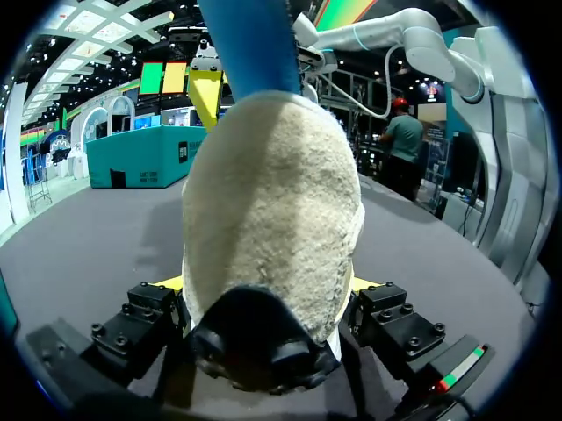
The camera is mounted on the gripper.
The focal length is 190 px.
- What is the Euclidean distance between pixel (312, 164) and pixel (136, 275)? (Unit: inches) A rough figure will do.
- ~7 in
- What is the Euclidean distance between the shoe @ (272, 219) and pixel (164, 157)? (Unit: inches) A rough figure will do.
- ~15 in
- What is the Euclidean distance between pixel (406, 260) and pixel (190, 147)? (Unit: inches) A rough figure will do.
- ~22 in
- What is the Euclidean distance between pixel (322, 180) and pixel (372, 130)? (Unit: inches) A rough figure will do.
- ~111 in
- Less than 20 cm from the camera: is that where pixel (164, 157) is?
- No
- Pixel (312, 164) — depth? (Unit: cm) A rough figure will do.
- ~6 cm
